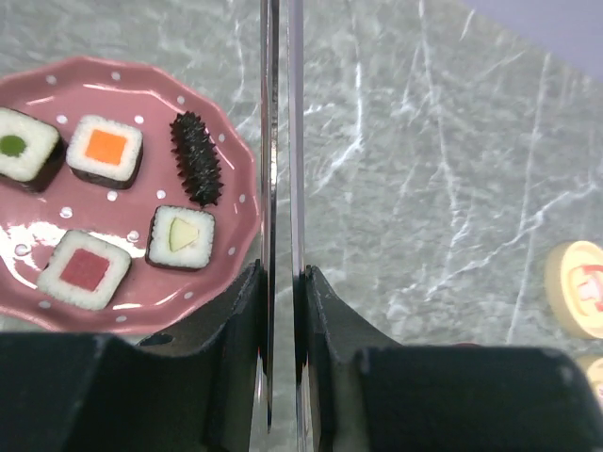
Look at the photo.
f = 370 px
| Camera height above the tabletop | 286 mm |
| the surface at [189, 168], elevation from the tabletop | 25 mm |
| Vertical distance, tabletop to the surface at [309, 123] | 0 mm |
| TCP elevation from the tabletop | 147 mm |
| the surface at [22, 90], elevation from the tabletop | 19 mm |
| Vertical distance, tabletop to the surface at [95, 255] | 34 mm |
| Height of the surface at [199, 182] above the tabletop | 26 mm |
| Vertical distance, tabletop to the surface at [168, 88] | 19 mm |
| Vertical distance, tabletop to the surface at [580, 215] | 0 mm |
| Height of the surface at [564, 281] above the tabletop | 17 mm |
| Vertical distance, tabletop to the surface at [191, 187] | 21 mm |
